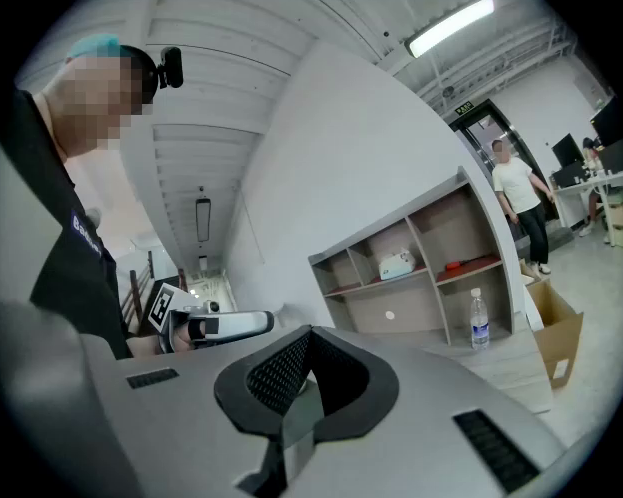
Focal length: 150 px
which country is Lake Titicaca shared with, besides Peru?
Bolivia

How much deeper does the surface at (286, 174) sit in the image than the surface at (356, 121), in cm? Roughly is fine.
54 cm

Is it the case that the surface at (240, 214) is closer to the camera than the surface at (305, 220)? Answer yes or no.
no

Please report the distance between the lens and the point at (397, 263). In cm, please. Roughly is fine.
57 cm

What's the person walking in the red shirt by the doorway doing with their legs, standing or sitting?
They're on their feet, but the shirt is white, not red.

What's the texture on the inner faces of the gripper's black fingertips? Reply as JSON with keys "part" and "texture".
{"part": "inner faces of black fingertips", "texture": "grid of small raised bumps"}

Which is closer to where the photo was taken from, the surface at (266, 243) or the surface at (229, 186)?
the surface at (266, 243)

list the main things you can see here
A black-tipped gripper, a shelf unit, a plastic bottle, an open cardboard box, a person in a dark top close by, and people and desks with monitors further back.

